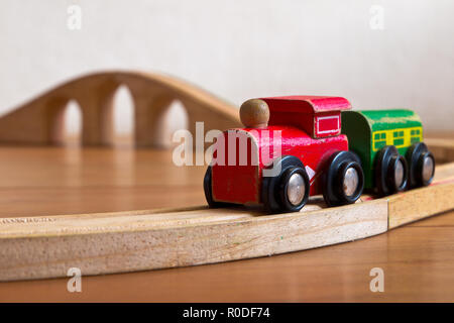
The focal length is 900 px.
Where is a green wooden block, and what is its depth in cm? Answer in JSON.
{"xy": [379, 134], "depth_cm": 37.0}
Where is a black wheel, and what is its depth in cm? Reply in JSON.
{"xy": [286, 186], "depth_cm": 31.6}
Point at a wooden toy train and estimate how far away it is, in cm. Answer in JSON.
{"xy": [315, 154], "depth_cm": 33.8}
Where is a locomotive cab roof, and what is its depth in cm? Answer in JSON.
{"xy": [309, 113], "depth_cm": 33.6}
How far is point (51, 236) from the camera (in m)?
0.28
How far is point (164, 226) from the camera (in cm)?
29.6
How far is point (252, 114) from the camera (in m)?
0.32
